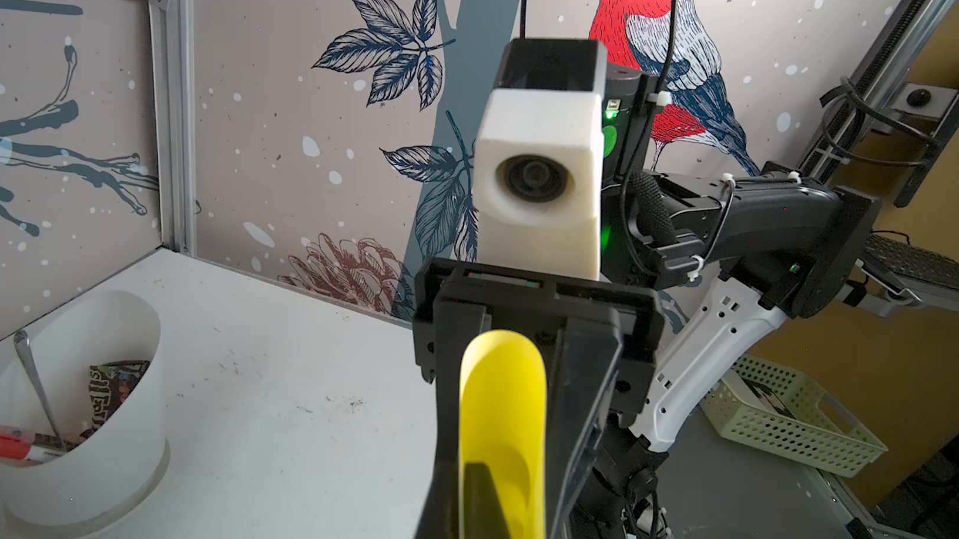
Relative to the end effector, the white container at pixel (66,497) falls on the left.
In this camera frame, the fingers aim at the white container at pixel (66,497) once they move down.
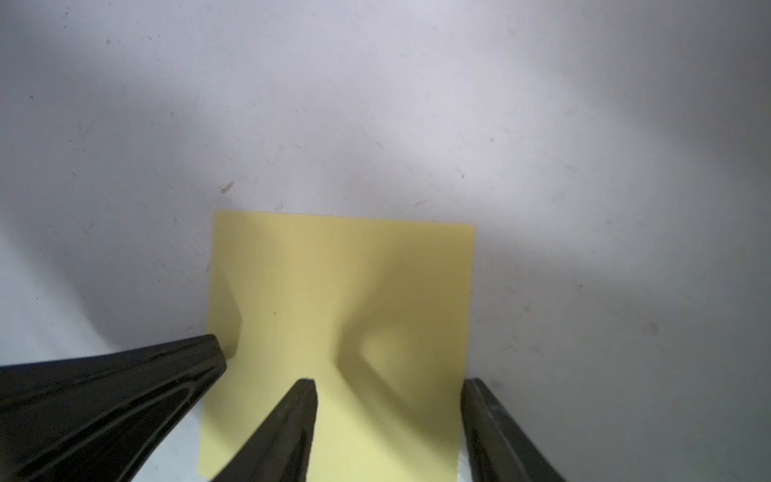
Relative to the end effector, the paper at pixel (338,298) falls on the left.
In this camera frame, the fingers aim at the paper once they move up.
